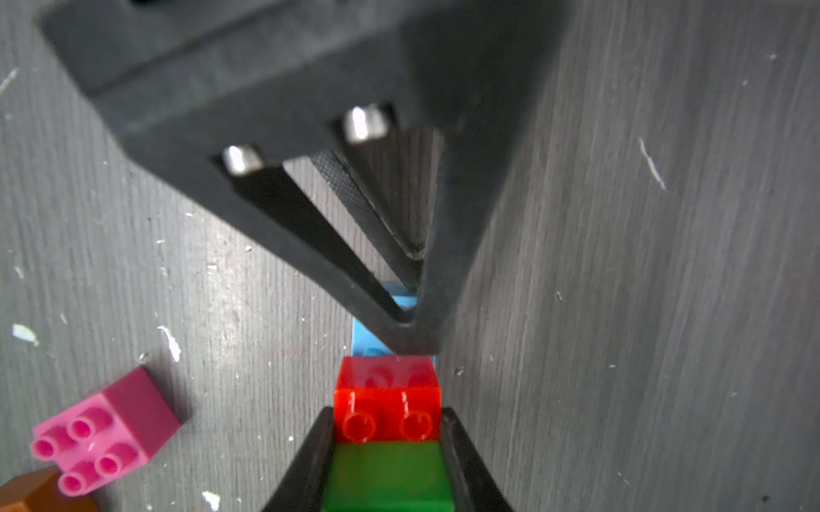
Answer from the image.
Operator: To get the red brick at (387, 389) straight ahead of the gripper, up or down in its camera view?
A) down
B) up
Robot: B) up
Operator: What is the fingertip distance to the green brick at (387, 474)?
A) 0.04 meters
B) 0.09 meters
C) 0.18 meters
D) 0.02 meters
Robot: D) 0.02 meters
